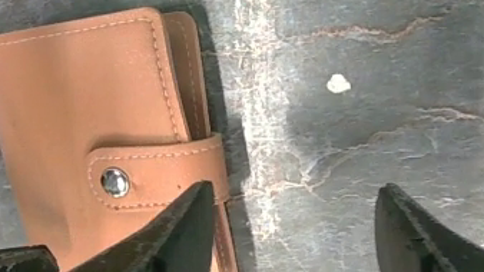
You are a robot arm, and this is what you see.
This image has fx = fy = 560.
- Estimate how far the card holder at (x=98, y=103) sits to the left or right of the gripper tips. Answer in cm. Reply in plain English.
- The side-to-side move that centers the gripper on the card holder at (x=98, y=103) is 6.1 cm to the left.
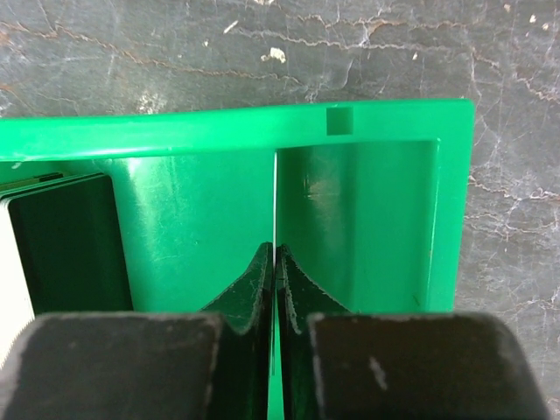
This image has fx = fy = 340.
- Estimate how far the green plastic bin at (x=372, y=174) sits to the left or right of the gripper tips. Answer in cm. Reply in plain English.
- The side-to-side move that centers the gripper on the green plastic bin at (x=372, y=174) is 4.6 cm to the right.
